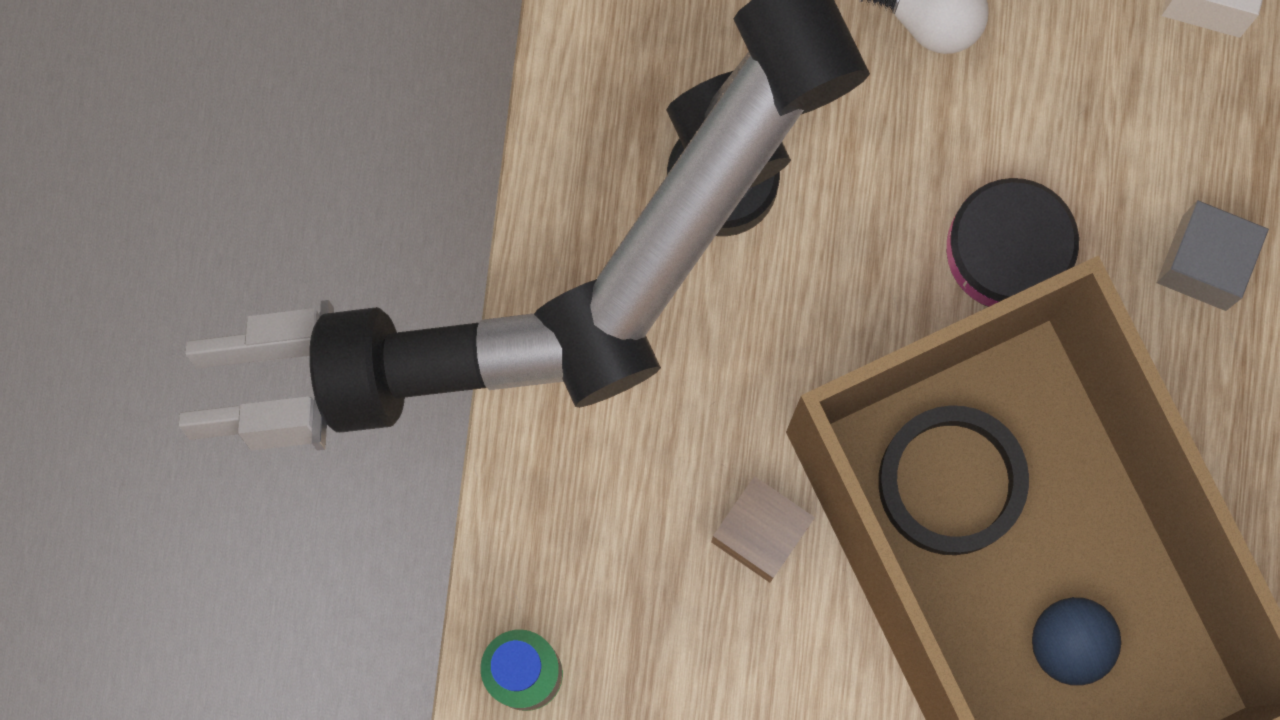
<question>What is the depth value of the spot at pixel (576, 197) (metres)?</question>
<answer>About 1.73 m</answer>
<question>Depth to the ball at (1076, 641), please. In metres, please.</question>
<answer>About 1.62 m</answer>
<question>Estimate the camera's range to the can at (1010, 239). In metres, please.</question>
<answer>About 1.69 m</answer>
